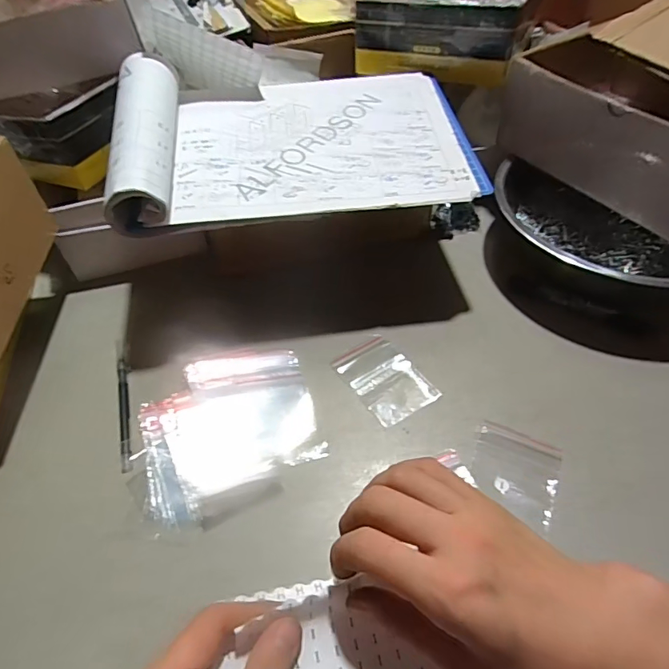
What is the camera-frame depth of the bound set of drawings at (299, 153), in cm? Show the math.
Opposite edges: (105, 177), (488, 177)
Real span across the line of sight: about 36.2 cm
Span in the image = 488 - 105 = 383 px
Focal length: about 470 px
Depth = focal length * real span / span in the image = 470 * 36.2 / 383 = 44.4 cm
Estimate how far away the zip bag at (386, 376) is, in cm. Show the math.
Opposite edges: (357, 346), (413, 413)
Real span across the line of sight: about 7.9 cm
Span in the image = sqrt((413 - 357)^2 + (413 - 346)^2) = 87 px
Depth = focal length * real span / span in the image = 470 * 7.9 / 87 = 42.7 cm
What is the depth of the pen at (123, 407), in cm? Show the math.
Opposite edges: (121, 342), (126, 473)
Real span across the line of sight: about 12.0 cm
Span in the image = sqrt((126 - 121)^2 + (473 - 342)^2) = 131 px
Depth = focal length * real span / span in the image = 470 * 12.0 / 131 = 43.1 cm
